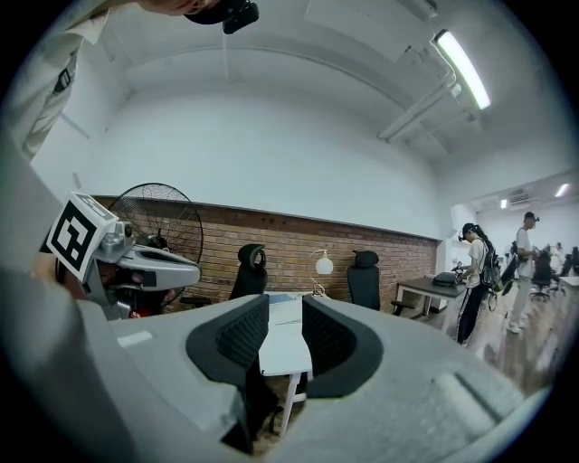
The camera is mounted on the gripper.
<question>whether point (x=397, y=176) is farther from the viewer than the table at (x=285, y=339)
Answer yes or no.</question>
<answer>yes</answer>
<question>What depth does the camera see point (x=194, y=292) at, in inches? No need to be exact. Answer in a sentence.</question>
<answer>As far as I can tell, point (x=194, y=292) is 41 inches from the camera.</answer>
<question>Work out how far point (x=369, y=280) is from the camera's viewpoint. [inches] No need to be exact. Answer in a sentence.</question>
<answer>Looking through the camera, point (x=369, y=280) is about 47 inches away.</answer>
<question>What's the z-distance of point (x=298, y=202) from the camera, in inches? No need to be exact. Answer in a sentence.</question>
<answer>From where the picture was taken, point (x=298, y=202) is about 46 inches away.</answer>
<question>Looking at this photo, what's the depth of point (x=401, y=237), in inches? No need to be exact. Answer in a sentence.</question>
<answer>The distance between the lens and point (x=401, y=237) is 61 inches.</answer>
